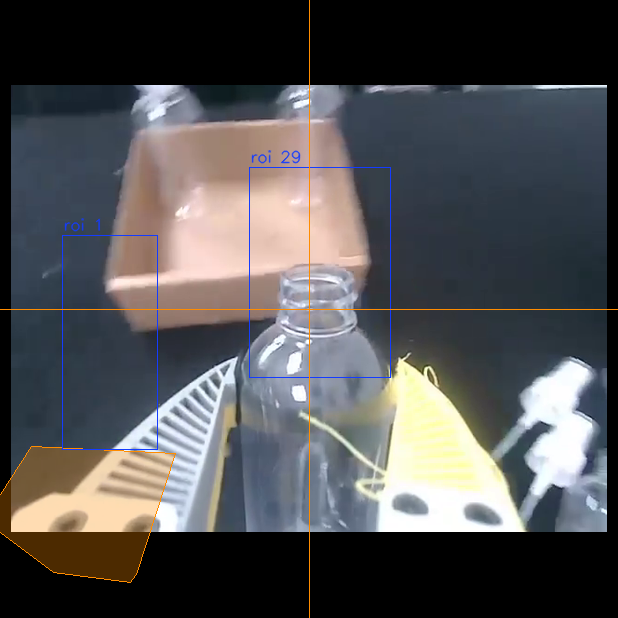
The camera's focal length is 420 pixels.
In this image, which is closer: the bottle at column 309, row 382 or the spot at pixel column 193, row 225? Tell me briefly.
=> Should be the bottle at column 309, row 382.
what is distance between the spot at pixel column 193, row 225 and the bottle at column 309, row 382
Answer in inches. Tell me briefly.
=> 11.2 in or so.
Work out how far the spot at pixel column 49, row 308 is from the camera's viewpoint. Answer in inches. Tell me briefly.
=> The camera is 12.6 in from the spot at pixel column 49, row 308.
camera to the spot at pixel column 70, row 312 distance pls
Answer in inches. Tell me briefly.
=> 12.4 in, roughly.
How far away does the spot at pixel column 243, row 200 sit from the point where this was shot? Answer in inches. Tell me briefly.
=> Depth: 15.0 in.
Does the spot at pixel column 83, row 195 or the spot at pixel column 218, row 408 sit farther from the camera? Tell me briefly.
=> The spot at pixel column 83, row 195 is deeper.
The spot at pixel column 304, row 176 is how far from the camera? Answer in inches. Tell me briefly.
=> Close to 14.4 in.
